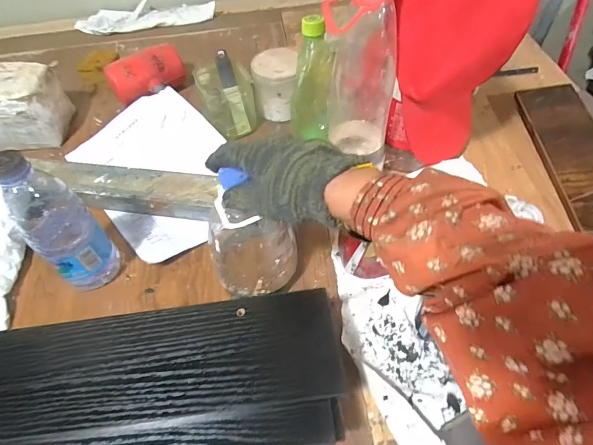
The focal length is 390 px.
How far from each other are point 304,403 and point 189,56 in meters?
0.70

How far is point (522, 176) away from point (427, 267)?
416mm

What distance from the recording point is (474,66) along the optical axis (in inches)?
16.05

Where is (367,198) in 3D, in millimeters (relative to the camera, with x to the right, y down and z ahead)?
(48, -17, 269)

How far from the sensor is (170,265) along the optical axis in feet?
1.59

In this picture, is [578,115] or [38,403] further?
[578,115]

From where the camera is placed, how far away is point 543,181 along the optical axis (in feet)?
1.82

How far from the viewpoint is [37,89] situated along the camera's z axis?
56.1cm

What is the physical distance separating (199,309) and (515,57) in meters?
0.77

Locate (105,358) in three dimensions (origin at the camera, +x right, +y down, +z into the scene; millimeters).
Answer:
(-168, 120, 332)

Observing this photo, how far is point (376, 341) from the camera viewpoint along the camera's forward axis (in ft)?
1.40

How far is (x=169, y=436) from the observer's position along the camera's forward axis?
1.020ft

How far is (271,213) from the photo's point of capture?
1.009ft

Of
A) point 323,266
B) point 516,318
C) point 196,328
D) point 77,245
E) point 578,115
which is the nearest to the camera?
point 516,318

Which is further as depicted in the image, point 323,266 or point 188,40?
point 188,40

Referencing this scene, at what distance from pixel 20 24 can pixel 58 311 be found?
82.0 centimetres

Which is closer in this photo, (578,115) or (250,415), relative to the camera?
(250,415)

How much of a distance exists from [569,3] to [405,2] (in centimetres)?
91.5

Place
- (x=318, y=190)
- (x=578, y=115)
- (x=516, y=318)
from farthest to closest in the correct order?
(x=578, y=115)
(x=318, y=190)
(x=516, y=318)

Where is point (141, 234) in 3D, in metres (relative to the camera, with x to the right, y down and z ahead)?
(-0.208, 0.015, 0.508)

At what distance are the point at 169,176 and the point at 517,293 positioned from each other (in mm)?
447

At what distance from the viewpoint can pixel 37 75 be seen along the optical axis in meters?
0.57

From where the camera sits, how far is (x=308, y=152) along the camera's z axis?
0.31 metres
